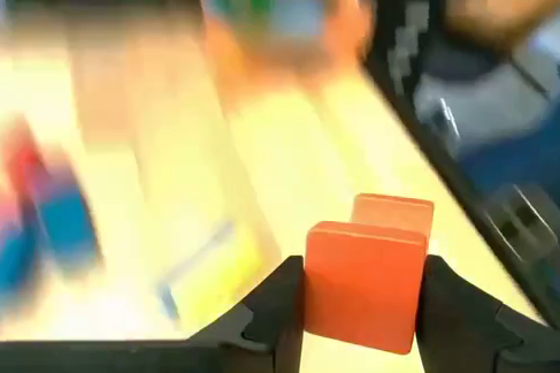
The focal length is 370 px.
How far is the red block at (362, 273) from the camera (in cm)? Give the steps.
Physical size ≈ 3.1 cm
Edges: (353, 343), (369, 225)
Size in pixels = √((369 - 353)² + (343 - 225)²) = 119 px
Distance = focal length · physical size / size in pixels = 370 · 3.1 / 119 = 9.6 cm
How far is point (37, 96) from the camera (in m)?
0.375
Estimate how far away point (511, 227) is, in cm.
32.6
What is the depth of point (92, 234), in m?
0.294
